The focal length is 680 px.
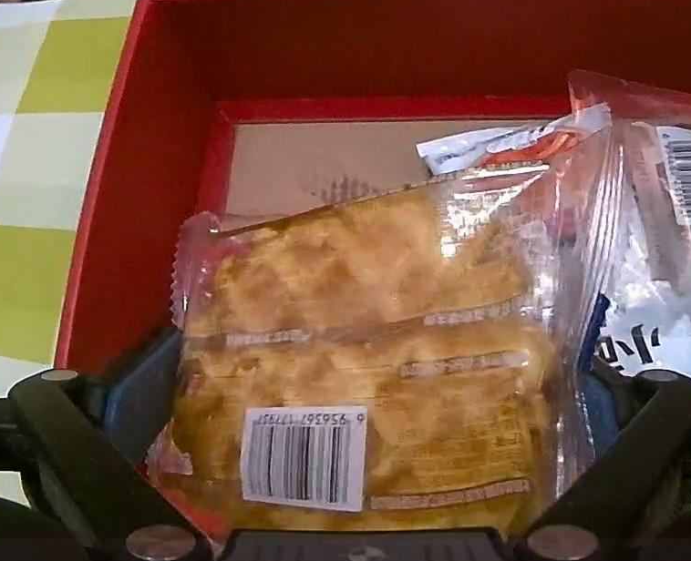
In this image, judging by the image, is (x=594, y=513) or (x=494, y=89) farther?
(x=494, y=89)

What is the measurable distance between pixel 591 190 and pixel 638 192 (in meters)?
0.018

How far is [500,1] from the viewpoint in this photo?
201 mm

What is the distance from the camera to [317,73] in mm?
246

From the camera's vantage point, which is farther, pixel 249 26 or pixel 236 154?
pixel 236 154

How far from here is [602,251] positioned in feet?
0.660

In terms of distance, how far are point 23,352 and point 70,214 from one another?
2.39 inches

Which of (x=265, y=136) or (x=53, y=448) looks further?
(x=265, y=136)

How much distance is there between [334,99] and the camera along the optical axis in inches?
10.25

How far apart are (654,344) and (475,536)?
6.05 inches

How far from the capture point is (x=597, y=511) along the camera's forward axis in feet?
0.226

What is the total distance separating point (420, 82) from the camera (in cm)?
24.6

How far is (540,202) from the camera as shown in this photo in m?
0.203

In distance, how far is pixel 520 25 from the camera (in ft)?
0.689

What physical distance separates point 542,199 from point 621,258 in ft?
0.103

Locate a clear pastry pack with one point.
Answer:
(368, 344)

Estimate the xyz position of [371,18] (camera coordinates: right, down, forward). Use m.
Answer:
(0.008, -0.087, 0.215)

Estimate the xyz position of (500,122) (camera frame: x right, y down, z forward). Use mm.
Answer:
(59, -60, 251)
